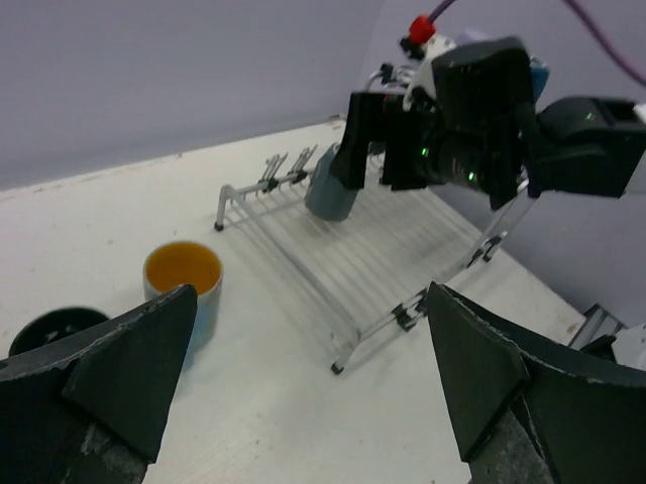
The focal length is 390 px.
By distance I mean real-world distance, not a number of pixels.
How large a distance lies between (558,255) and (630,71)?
339mm

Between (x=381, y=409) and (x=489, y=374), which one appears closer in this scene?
(x=489, y=374)

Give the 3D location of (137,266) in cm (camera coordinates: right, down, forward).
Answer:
(-26.8, 3.0, 54.9)

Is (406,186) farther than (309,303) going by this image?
No

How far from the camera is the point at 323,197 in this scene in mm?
620

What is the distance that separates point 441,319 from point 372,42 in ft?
3.123

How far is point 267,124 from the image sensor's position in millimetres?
892

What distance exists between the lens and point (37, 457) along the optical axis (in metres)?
0.068

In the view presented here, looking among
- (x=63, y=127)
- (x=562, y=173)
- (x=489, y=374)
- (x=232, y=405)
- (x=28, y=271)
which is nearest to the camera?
(x=489, y=374)

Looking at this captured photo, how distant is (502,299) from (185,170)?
61.8cm

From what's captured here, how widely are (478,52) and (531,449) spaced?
28.4 cm

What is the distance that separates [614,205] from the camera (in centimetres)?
68.3

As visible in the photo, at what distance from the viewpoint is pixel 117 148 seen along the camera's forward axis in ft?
2.257

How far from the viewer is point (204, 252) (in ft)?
1.502

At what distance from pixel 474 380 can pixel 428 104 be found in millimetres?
326

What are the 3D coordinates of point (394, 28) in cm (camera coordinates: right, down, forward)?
(14.7, -48.9, 88.3)

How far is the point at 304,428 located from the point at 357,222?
0.391 metres

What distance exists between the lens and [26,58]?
1.706ft

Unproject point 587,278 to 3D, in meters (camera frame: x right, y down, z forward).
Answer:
(0.500, 0.065, 0.753)

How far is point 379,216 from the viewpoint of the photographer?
0.773 metres

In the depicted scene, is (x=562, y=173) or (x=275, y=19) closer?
(x=562, y=173)

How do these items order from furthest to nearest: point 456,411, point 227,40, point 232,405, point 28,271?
1. point 227,40
2. point 28,271
3. point 232,405
4. point 456,411

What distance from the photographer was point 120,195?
2.071ft
